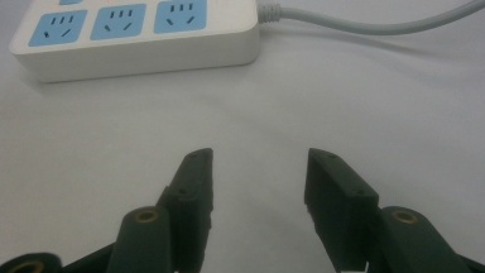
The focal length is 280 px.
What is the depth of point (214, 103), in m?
0.182
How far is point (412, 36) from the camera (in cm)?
19.8
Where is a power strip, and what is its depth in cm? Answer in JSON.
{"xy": [85, 39], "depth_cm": 17.7}
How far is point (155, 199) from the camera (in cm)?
15.3
